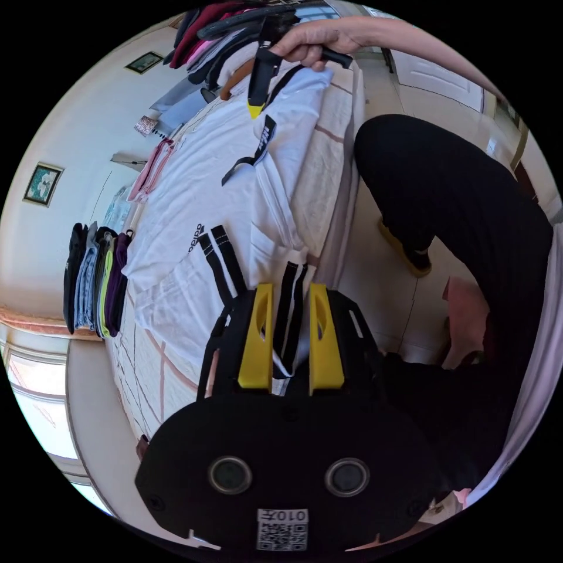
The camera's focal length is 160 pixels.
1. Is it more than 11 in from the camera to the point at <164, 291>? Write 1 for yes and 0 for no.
0
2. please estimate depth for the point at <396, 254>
Roughly 22.0 in.
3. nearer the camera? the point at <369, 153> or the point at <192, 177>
The point at <369, 153>.
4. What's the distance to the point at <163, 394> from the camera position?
Roughly 7.2 in.
